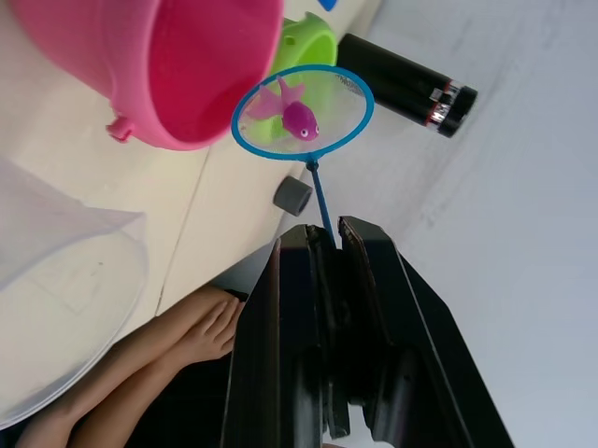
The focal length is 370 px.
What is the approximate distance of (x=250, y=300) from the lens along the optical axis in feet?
0.224

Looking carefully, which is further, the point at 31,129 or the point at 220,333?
the point at 220,333

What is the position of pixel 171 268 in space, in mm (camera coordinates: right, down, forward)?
(-159, 59, 454)

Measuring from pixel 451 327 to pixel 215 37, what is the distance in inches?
7.64

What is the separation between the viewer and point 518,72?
0.639 m

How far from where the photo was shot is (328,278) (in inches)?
2.83

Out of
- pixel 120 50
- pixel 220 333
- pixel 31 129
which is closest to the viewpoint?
pixel 120 50

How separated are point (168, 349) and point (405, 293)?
66.5 cm

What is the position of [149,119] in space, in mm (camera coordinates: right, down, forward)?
(-63, -43, 154)

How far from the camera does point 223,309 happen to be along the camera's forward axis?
0.689 m

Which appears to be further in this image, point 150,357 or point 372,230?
point 150,357

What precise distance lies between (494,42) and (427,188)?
0.921 feet

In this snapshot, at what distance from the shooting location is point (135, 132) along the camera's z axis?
16.2 centimetres

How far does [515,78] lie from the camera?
2.104 feet

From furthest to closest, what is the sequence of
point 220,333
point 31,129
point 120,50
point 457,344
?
1. point 220,333
2. point 31,129
3. point 120,50
4. point 457,344

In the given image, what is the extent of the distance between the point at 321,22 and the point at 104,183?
0.688 ft

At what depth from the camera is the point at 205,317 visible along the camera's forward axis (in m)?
0.667

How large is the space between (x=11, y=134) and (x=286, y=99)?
0.146 metres

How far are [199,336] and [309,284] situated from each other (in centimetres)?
65.3

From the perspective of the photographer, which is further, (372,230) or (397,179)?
(397,179)

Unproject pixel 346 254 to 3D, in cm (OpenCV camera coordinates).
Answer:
(1.0, 0.7, 7.9)

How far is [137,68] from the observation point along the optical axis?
0.445 ft

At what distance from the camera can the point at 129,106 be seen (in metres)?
0.148
